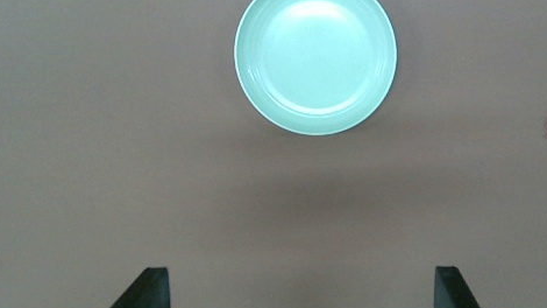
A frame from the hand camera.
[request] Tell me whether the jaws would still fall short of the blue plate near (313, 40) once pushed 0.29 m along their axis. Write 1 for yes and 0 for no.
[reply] 1
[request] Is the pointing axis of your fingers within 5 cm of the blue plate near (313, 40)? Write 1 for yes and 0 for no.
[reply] 0
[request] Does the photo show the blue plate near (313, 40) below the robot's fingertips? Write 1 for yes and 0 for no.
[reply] 0
